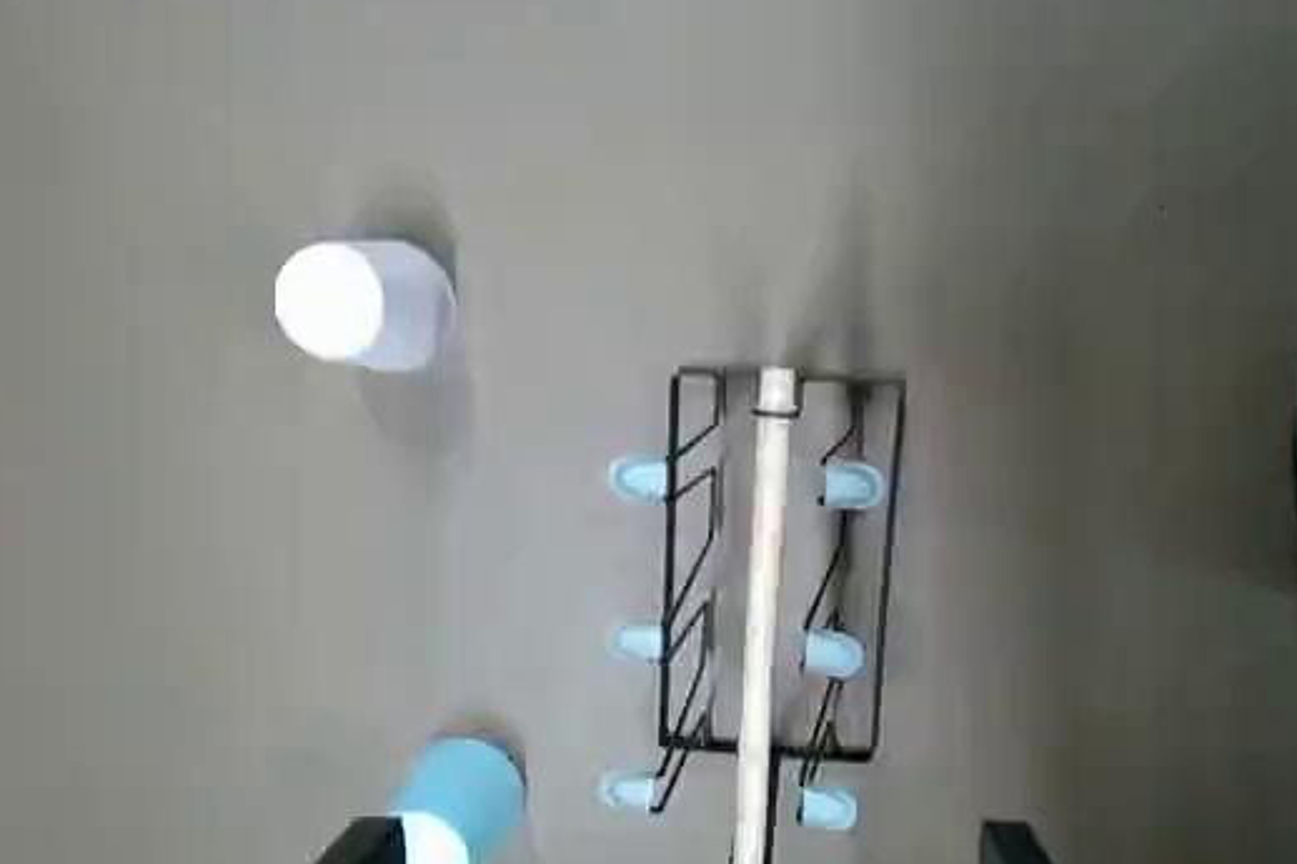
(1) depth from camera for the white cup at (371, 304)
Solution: 48.4 centimeters
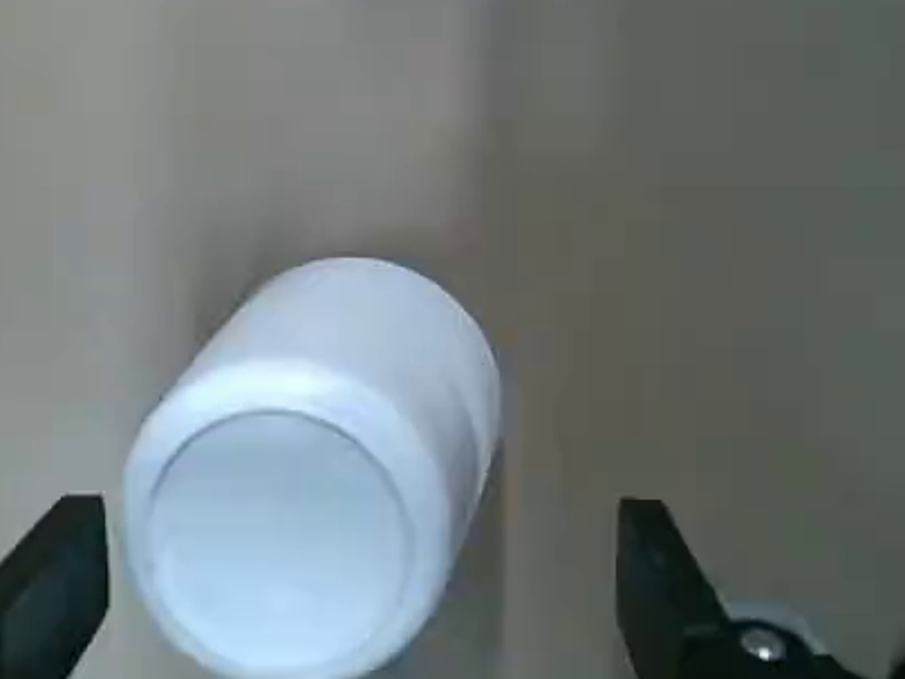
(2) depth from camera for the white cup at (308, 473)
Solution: 13.5 centimeters
